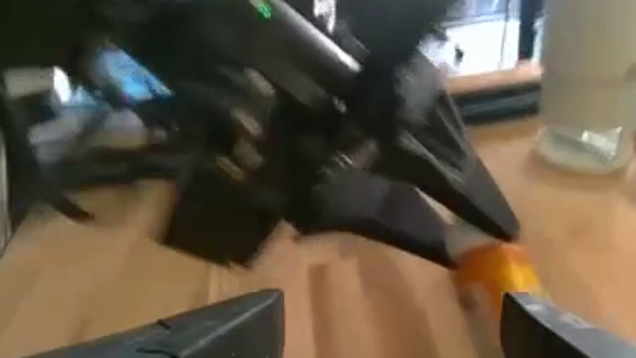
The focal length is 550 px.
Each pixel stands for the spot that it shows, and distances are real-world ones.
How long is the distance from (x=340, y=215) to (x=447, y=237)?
0.050 meters

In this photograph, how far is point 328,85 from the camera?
0.687 feet

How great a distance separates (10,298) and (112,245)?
0.101m

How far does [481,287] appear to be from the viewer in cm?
22.2

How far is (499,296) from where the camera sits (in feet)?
0.697

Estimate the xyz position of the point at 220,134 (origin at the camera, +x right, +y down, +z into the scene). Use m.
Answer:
(-0.031, -0.014, 0.183)

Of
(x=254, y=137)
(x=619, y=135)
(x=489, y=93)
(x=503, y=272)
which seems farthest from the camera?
(x=489, y=93)

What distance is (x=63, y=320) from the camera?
475mm

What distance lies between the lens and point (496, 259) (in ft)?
0.720

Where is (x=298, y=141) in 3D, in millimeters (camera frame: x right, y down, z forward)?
(-7, -14, 211)

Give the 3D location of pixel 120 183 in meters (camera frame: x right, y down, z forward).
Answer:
(-0.238, 0.006, 0.679)

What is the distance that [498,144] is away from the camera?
632 mm

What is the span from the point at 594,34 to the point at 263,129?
0.419m

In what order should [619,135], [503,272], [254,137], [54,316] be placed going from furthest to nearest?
[619,135] > [54,316] > [503,272] > [254,137]

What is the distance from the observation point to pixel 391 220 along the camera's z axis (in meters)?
0.246

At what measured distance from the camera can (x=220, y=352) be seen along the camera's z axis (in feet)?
0.252

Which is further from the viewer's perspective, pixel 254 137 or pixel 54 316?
pixel 54 316

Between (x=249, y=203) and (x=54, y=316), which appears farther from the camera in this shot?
(x=54, y=316)

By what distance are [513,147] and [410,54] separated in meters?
0.480

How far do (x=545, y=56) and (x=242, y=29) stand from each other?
0.428 meters

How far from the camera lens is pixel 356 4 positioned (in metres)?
0.183

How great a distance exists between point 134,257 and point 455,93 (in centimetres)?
44.9

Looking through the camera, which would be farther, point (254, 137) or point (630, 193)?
point (630, 193)
